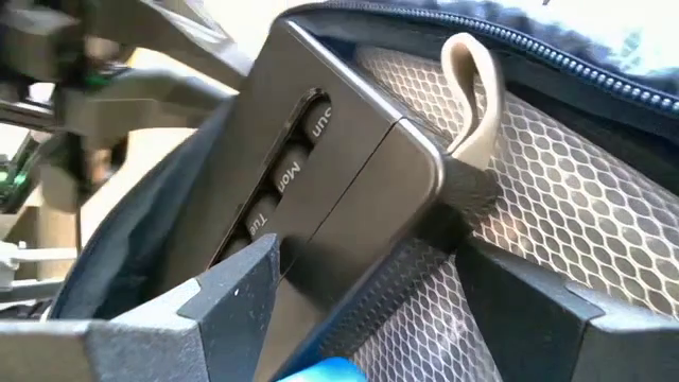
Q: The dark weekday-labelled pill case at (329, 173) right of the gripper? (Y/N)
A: N
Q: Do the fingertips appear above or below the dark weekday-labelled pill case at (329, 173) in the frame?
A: below
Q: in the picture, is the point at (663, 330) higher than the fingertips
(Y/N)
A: N
